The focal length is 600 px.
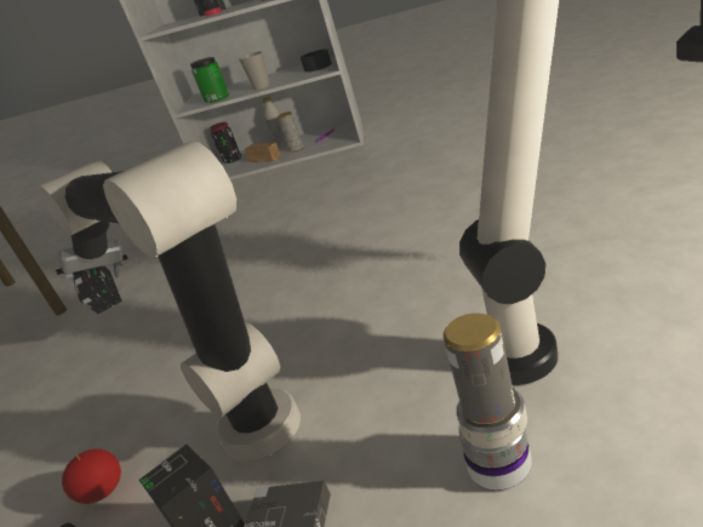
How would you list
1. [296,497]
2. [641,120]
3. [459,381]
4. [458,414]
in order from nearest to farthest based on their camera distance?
[459,381]
[458,414]
[296,497]
[641,120]

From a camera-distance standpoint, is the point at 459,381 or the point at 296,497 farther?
the point at 296,497

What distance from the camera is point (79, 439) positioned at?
109.3cm

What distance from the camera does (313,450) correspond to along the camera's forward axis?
897 mm

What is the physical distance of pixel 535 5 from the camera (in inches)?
25.80

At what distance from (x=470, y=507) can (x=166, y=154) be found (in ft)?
1.816

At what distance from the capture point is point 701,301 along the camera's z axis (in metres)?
0.914

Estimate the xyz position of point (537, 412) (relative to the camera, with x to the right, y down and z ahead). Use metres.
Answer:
(0.264, 0.212, 0.824)

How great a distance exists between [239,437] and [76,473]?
0.761 ft

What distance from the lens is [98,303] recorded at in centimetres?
128.2

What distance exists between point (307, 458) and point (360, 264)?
0.546m

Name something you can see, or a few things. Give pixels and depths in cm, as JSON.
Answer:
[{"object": "box", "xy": [96, 288], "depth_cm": 125.9}, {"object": "can", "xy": [479, 367], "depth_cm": 64.9}]

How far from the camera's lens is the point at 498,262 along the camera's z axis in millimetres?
780

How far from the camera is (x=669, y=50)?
2067 mm

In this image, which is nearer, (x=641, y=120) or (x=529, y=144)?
(x=529, y=144)

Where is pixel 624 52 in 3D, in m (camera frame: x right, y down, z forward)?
(1.044, -0.806, 2.187)

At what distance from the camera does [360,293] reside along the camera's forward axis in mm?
1237

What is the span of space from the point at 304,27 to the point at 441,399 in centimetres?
167.0
